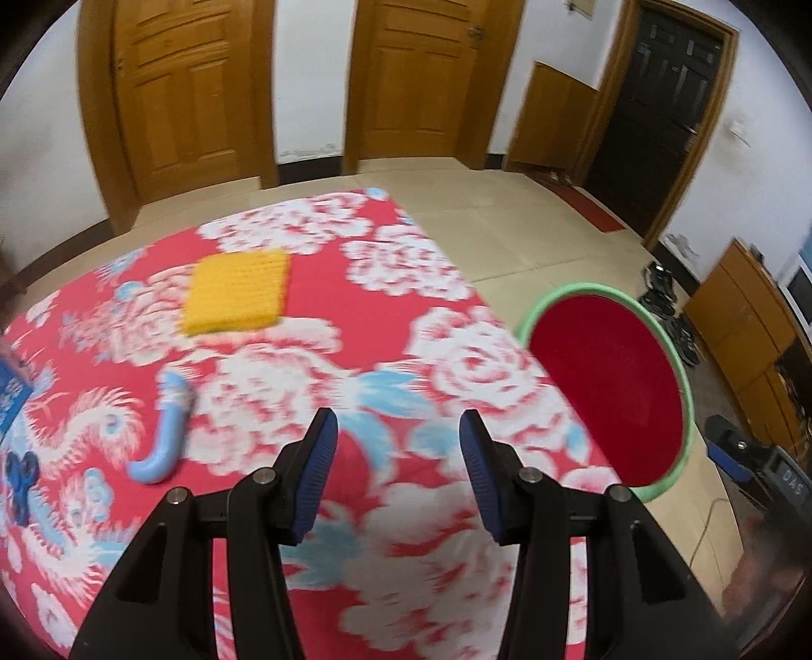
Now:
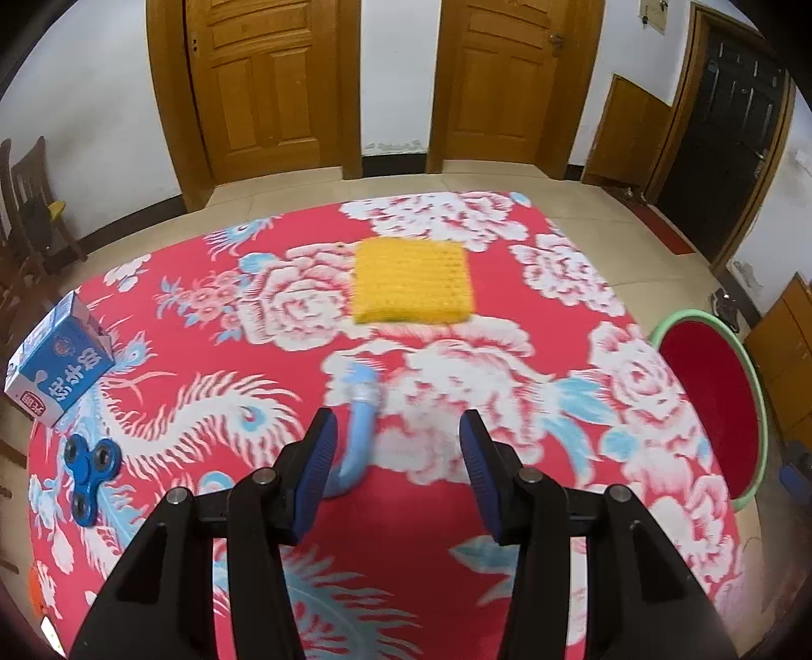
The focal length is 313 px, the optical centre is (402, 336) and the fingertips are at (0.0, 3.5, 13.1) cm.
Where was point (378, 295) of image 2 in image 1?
[201, 309]
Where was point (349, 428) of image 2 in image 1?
[159, 427]
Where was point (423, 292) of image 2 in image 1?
[237, 301]
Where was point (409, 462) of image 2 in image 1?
[210, 456]
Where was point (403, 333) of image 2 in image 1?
[220, 342]
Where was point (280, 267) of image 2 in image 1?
[142, 293]
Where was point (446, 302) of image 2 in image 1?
[254, 309]
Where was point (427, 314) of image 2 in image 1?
[239, 321]
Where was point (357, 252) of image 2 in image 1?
[197, 271]
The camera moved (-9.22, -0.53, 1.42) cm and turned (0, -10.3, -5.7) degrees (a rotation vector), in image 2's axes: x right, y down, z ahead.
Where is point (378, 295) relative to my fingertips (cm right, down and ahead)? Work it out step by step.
In image 1: (201, 309)
Lens distortion: too large to triangulate
Estimated depth ≈ 20.0 cm
Right of the camera = (x − centre x) × depth / focal length = (378 − 402) × 20.0 / 313 = -1.5 cm
Down from the camera = (y − centre y) × depth / focal length = (295 − 336) × 20.0 / 313 = -2.6 cm
Offset = (right, down, depth) − fingertips = (-1.5, -2.6, 20.0) − (0.0, 3.5, 13.1) = (-1.5, -6.1, 6.9) cm
Between the fingers? no
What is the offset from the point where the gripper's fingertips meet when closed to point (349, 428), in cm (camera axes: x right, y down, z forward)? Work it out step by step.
In image 1: (159, 427)
Lens distortion: too large to triangulate
Estimated depth ≈ 14.4 cm
Right of the camera ≈ -2.5 cm
Down from the camera ≈ 4.4 cm
Offset = (right, down, depth) − fingertips = (-2.5, 4.4, 14.4) − (0.0, 3.5, 13.1) = (-2.5, 0.9, 1.3) cm
Between the fingers? maybe
